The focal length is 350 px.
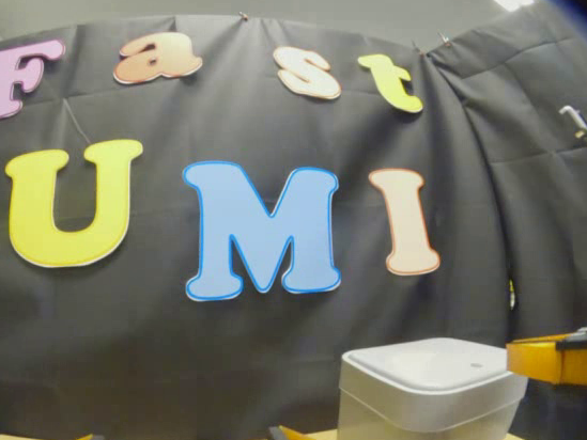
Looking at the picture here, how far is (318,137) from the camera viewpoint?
67.1 cm

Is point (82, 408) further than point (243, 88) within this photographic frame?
No

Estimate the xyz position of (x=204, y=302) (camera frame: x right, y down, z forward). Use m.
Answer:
(-0.143, 0.154, 0.532)

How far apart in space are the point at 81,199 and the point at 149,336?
297 millimetres

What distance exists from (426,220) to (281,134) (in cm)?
36.1

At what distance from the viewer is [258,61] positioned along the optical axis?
0.68m

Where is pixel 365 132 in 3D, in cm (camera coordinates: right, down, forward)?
(16.3, -21.2, 71.2)

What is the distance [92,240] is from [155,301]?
0.16 m

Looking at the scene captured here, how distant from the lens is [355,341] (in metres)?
0.61

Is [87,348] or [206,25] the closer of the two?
[87,348]

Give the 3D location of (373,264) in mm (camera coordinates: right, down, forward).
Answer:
(158, 89, 650)

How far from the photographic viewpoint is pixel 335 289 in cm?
61.7

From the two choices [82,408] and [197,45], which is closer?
[82,408]

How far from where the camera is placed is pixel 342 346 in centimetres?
60.3

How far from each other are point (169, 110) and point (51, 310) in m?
0.47

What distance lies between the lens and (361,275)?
636mm

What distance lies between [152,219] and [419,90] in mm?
750

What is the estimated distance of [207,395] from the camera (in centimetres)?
50.4

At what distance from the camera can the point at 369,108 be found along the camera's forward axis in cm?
74.2

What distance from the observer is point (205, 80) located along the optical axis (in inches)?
24.80

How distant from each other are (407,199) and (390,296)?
22.6cm
